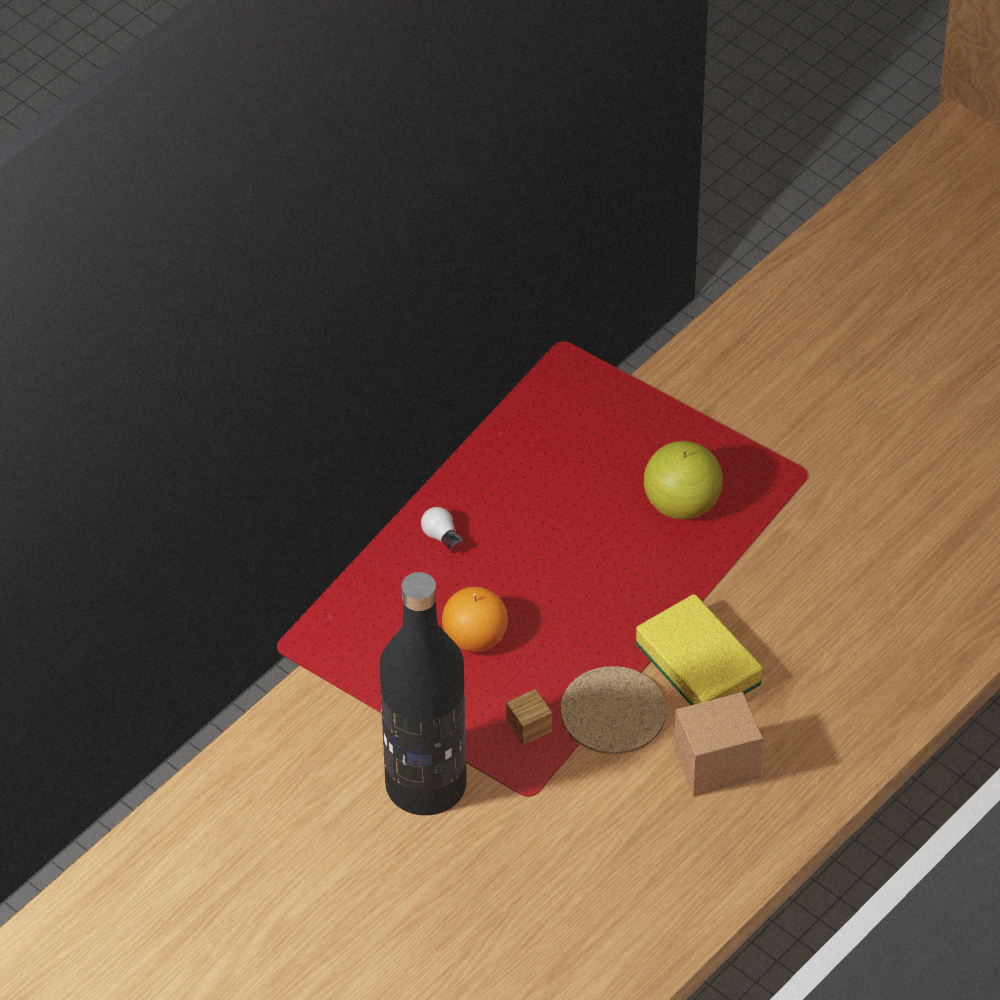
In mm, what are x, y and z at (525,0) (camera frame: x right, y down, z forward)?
(27, -522, 4312)

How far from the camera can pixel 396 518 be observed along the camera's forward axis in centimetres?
404.6

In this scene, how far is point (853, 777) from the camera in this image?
3.85 meters

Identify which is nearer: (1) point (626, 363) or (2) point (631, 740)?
(2) point (631, 740)

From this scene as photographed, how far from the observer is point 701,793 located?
12.596ft

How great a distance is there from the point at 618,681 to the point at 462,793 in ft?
0.64

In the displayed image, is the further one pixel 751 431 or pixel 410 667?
pixel 751 431

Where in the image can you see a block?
(529, 716)

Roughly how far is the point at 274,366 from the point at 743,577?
608mm

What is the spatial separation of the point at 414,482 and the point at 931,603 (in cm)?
90.1

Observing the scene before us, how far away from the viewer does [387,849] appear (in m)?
3.81

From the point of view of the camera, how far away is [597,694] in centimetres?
390.6

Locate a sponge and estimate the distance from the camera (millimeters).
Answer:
(698, 652), 3906 millimeters

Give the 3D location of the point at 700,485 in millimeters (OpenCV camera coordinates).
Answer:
(194, -14, 3993)

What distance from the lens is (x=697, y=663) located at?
3898 millimetres

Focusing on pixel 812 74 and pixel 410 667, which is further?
pixel 812 74

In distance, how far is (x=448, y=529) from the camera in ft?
13.14

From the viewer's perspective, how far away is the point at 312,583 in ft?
15.25

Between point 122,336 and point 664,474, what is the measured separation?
0.55 metres
